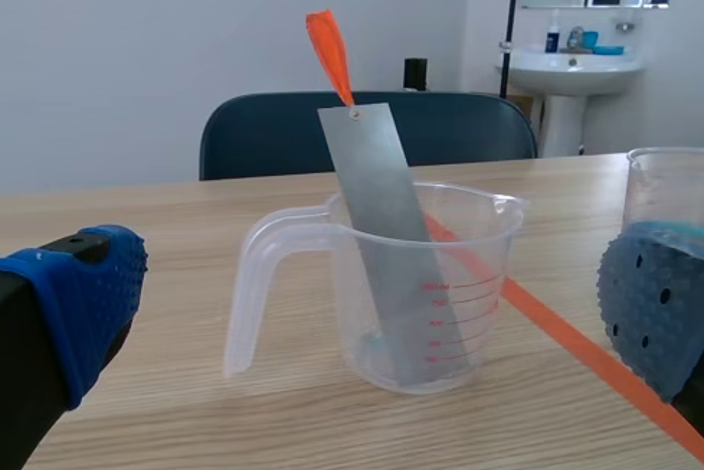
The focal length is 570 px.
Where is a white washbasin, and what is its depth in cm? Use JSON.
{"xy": [536, 71], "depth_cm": 217.3}
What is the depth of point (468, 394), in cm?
28.2
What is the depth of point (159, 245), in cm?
46.4
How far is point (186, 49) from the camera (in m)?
1.41
